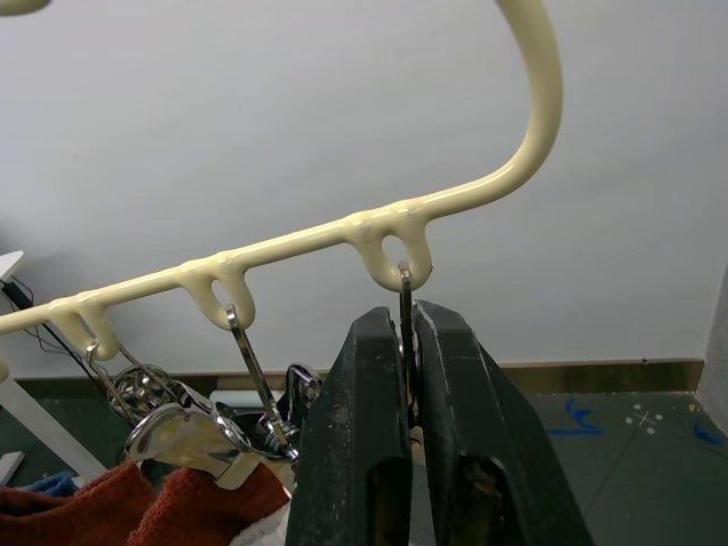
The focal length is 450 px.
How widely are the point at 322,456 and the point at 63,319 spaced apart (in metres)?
0.100

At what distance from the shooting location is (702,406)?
932 millimetres

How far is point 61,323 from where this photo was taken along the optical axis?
0.125m

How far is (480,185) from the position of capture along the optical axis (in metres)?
0.102

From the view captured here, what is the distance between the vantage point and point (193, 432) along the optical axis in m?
0.111

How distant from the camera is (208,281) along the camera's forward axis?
0.124m

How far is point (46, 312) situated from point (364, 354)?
111 millimetres

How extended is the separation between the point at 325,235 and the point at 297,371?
51 millimetres

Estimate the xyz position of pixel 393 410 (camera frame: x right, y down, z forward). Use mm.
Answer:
(4, 20, 66)

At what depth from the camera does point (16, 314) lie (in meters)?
0.142

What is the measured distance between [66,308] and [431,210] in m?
0.103

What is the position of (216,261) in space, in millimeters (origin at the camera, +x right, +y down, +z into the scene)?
(-40, -3, 121)

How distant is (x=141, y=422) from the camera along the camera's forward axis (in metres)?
0.103

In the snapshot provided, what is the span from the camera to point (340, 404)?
2.70 inches

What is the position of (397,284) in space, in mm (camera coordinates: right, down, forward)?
(8, 3, 102)

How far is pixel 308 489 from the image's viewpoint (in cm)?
6.0
